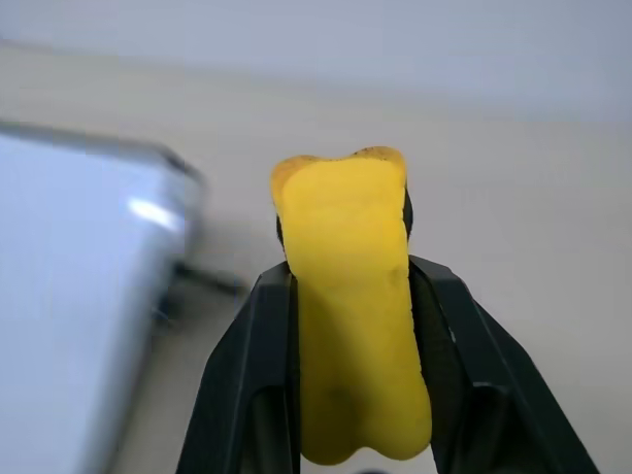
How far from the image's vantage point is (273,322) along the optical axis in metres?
0.072

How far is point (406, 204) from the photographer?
0.316 feet

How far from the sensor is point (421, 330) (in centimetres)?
8.2

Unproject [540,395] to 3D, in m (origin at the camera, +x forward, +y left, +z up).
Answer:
(0.062, -0.034, -0.024)

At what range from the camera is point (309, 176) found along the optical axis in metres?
0.090

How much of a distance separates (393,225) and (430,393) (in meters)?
0.034

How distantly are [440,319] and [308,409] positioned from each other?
3.1 centimetres

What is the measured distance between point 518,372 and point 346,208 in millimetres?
42

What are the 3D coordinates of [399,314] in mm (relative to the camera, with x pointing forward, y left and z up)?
(79, -16, -15)

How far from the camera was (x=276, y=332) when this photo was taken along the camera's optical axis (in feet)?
0.229

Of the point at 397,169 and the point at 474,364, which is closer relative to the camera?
the point at 474,364

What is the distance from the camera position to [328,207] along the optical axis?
83 mm

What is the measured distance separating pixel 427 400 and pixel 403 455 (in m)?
0.012

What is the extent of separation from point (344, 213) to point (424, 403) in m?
0.039

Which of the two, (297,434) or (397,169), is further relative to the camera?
(397,169)

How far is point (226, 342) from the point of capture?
0.234 ft

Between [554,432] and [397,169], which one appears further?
[397,169]

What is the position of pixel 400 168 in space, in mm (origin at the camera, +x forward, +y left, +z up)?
(93, -19, 16)

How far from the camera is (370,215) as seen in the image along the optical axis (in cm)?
8.3

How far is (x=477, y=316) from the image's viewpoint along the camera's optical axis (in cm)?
7.1
